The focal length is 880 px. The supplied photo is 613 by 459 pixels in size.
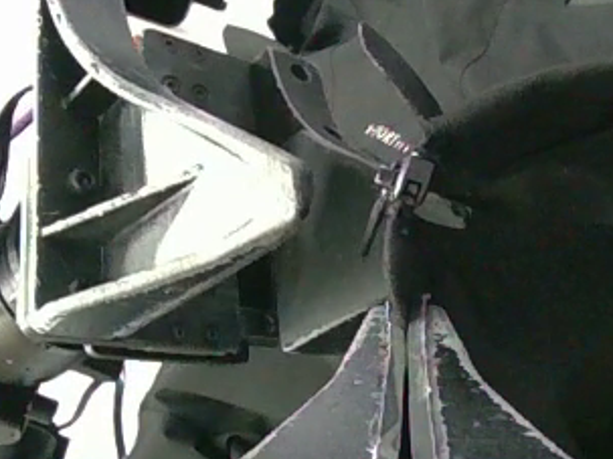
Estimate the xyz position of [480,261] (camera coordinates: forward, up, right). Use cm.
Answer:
(19.9, -0.8, 4.1)

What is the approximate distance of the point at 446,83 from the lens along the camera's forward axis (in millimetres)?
405

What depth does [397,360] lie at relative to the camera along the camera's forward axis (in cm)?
11.7

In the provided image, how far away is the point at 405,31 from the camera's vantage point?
0.50m

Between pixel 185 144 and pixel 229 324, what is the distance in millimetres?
62

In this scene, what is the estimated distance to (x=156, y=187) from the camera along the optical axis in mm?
206

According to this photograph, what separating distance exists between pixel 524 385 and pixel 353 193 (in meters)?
0.07

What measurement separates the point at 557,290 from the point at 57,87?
138 mm

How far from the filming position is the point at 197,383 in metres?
0.47

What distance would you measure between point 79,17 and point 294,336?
3.94 inches

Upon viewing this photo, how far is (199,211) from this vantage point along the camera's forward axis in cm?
19.6

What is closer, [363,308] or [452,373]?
[452,373]

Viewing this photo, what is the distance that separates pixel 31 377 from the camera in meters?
0.33

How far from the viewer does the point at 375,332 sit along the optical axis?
0.13m

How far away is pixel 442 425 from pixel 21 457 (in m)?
0.53

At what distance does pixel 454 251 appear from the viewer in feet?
0.64

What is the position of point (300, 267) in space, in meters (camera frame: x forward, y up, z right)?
(0.244, -0.011, -0.001)

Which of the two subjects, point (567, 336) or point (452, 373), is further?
point (567, 336)

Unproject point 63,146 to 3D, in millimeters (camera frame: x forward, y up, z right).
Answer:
(229, 21, -60)

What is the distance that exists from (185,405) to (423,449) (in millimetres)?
397
